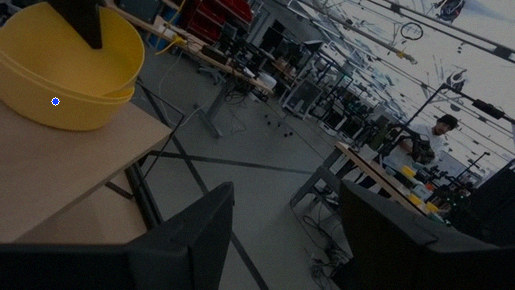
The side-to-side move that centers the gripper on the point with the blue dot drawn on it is 19.6 cm to the left.
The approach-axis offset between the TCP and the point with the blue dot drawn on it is 13.9 cm.
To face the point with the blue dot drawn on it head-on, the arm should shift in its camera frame up.
